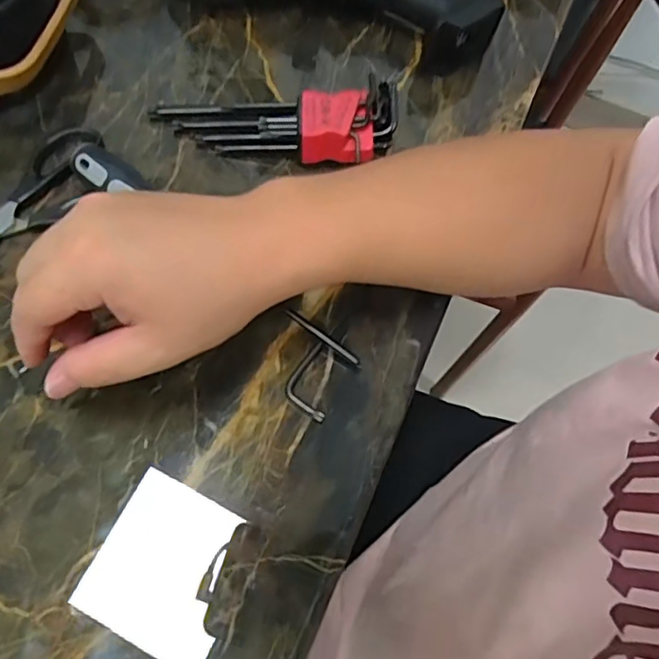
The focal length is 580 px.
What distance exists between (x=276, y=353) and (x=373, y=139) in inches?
6.45

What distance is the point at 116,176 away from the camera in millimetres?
329

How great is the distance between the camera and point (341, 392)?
13.12 inches

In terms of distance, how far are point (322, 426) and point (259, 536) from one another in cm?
6.4

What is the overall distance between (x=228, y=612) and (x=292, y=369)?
124mm

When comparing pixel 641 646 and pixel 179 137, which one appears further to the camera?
pixel 179 137

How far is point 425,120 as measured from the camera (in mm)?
441

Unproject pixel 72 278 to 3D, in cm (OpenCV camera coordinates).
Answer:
(-10.6, -2.1, 23.1)

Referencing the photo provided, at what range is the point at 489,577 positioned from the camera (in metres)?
0.311

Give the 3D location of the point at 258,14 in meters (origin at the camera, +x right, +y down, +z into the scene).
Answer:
(-0.058, -0.259, 0.456)

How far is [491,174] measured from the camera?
31.9cm

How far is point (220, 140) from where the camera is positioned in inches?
15.37

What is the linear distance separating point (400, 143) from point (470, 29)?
11.8cm

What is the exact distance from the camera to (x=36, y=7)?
1.283 ft

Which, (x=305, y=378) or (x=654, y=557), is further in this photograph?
(x=305, y=378)

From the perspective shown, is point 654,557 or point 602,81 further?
point 602,81

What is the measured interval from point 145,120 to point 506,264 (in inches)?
10.35

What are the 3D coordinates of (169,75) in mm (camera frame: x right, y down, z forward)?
(-120, -191, 415)

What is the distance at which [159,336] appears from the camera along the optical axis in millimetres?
251

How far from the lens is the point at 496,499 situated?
0.342 meters

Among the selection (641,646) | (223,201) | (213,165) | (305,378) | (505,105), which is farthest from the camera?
(505,105)

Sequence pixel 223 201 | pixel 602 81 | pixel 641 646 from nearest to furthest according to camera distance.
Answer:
pixel 641 646 < pixel 223 201 < pixel 602 81

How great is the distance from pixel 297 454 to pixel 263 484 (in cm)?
2.3
